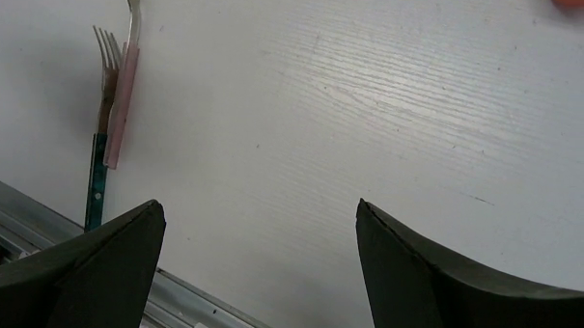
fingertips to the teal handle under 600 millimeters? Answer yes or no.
Yes.
